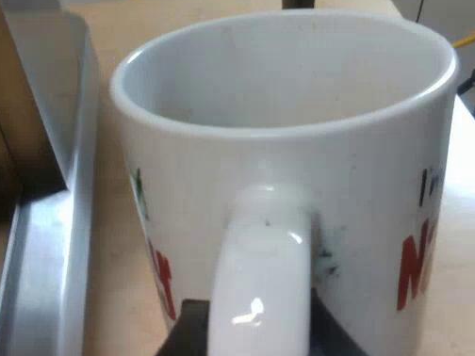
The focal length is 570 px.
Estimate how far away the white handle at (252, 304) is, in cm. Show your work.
Real size ≈ 1.7 cm
Edges: (210, 302), (310, 308)
Size in the image = √((310 − 210)² + (308 − 302)²) = 100 px
Depth = focal length × real size ÷ size in the image = 570 × 1.7 ÷ 100 = 9.7 cm
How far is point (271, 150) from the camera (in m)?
0.113
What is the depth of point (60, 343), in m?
0.232
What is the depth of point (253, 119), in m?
0.183
